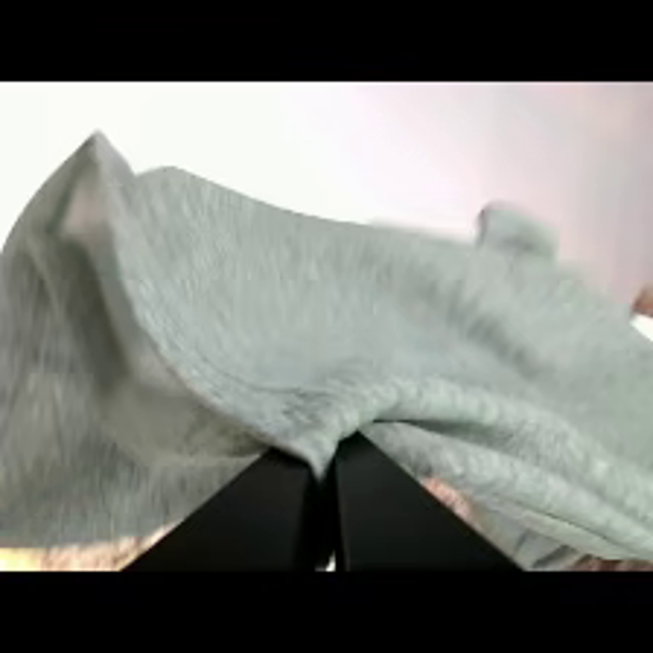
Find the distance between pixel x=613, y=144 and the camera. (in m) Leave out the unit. 0.474
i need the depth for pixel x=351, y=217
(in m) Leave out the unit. 0.388
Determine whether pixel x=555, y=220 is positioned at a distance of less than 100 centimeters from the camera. yes
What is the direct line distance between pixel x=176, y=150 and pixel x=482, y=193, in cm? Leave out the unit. 18.7
